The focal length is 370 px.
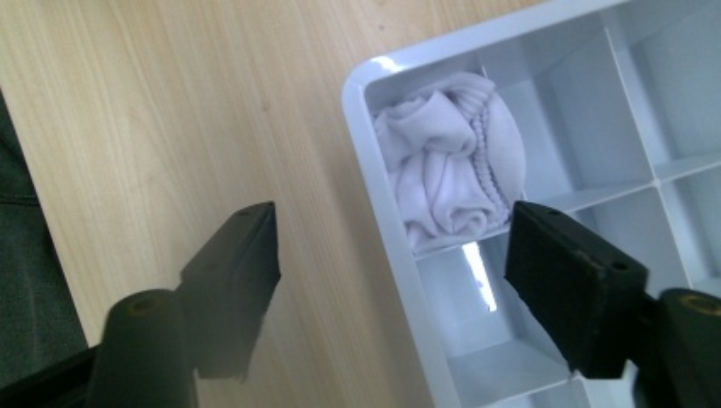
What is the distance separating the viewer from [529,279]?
0.091 metres

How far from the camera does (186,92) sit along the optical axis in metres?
0.223

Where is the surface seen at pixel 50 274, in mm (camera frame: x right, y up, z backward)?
(-238, -55, -282)

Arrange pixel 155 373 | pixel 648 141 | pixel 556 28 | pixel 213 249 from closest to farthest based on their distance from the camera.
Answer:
pixel 155 373 < pixel 213 249 < pixel 556 28 < pixel 648 141

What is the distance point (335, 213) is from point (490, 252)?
9.5 centimetres

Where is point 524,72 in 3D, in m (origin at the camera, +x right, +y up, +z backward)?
(0.088, 0.070, -0.197)

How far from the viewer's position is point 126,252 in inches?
8.76

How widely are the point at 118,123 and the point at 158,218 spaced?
63 mm

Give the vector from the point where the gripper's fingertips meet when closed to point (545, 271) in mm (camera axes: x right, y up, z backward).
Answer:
(34, -9, 28)

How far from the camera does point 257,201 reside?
0.728ft

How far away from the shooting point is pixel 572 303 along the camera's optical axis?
0.246 feet

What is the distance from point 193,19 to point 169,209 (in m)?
0.119

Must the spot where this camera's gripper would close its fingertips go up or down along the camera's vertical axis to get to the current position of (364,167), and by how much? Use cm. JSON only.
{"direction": "up", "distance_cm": 2.0}

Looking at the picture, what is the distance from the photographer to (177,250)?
0.222m

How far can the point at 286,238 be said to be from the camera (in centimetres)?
22.2

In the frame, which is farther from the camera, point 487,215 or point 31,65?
point 31,65

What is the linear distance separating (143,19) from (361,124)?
18.0 cm

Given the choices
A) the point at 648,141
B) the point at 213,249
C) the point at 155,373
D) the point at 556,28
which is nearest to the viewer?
the point at 155,373

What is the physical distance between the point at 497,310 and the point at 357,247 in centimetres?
9.1

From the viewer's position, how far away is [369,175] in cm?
14.0

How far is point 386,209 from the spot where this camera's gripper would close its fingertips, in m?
0.027

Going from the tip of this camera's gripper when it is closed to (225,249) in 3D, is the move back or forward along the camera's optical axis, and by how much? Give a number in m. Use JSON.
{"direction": "back", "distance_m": 0.034}

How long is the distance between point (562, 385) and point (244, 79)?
0.781 feet

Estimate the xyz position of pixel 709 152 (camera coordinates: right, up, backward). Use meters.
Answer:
(0.189, 0.028, -0.198)

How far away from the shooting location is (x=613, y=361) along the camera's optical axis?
0.071 meters

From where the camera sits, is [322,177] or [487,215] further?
[322,177]
